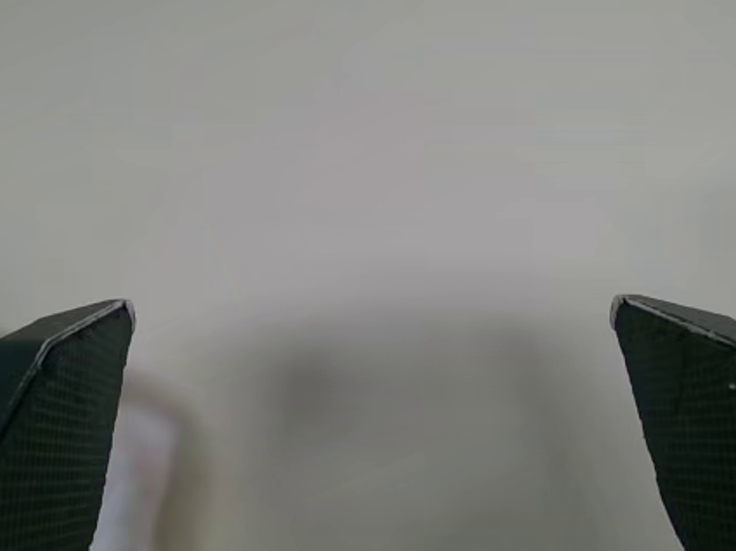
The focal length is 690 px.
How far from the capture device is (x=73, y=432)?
2.96 inches

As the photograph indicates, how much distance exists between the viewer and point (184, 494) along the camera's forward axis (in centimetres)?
14.4

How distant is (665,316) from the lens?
0.303ft

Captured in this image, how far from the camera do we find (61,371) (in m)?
0.07

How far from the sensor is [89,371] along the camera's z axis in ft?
0.27

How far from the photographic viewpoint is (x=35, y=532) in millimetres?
65

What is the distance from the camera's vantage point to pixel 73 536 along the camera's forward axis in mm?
74

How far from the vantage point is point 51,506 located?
6.8cm
